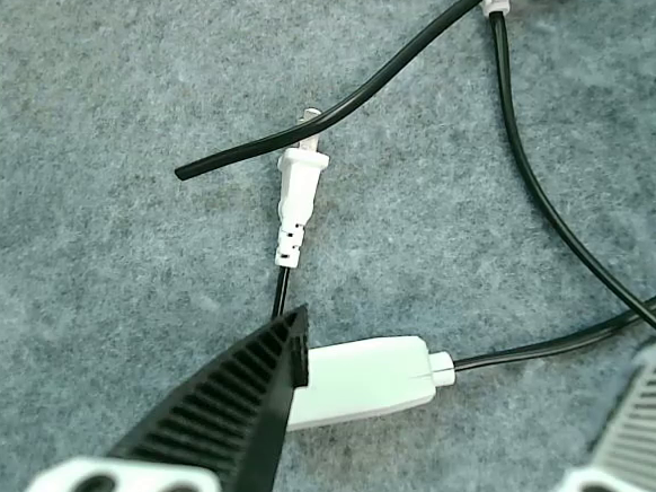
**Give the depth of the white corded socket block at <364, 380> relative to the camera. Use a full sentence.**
The photo places the white corded socket block at <364, 380> at a depth of 0.140 m.

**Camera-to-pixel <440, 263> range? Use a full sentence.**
The depth of pixel <440, 263> is 0.170 m.

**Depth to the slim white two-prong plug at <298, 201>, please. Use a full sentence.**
The range from the camera to the slim white two-prong plug at <298, 201> is 0.168 m.

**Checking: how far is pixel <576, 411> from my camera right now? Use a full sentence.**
The photo places pixel <576, 411> at a depth of 0.154 m.

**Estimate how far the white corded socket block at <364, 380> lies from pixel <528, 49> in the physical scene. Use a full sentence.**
The segment joining pixel <528, 49> and the white corded socket block at <364, 380> has a length of 0.129 m.

